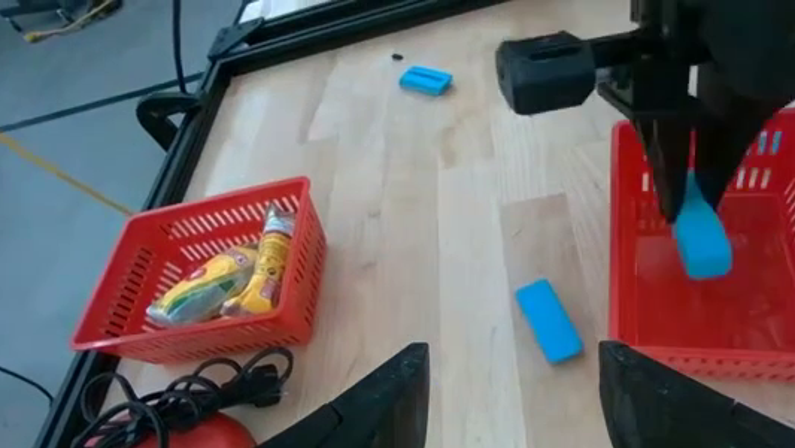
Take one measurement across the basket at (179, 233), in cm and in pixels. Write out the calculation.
Physical span ≈ 15.4 cm
Edge pixels: (95, 290), (324, 257)
Span in the image = √((324 - 95)² + (290 - 257)²) = 231 px
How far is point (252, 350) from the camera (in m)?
0.33
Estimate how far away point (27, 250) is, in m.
2.02
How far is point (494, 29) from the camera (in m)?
0.49
